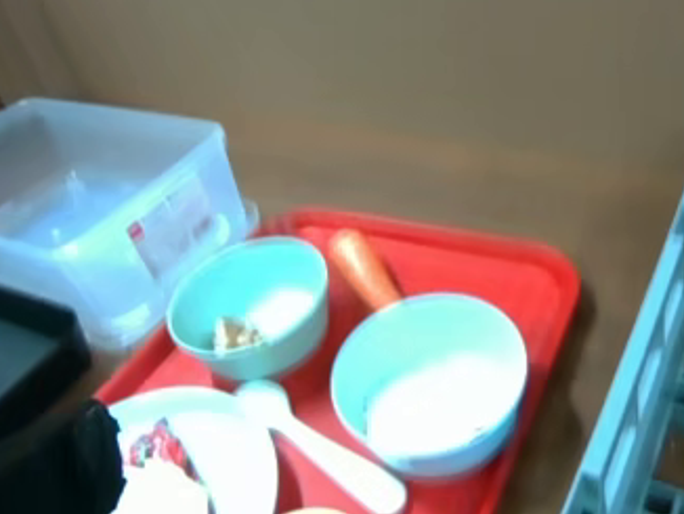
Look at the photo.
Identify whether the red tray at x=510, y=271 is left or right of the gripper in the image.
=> right
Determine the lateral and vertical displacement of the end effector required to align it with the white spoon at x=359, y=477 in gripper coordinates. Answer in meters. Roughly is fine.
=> left 0.05 and down 0.25
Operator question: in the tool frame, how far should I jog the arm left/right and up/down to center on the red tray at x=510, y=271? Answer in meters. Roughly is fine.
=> right 0.05 and down 0.21
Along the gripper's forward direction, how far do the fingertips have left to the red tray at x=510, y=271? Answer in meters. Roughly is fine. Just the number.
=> 0.39
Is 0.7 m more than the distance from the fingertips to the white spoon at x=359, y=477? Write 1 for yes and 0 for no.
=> 1
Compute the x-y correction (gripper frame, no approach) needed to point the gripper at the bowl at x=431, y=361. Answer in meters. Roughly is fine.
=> left 0.01 and down 0.23
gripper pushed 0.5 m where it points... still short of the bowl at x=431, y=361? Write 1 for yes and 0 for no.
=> 0
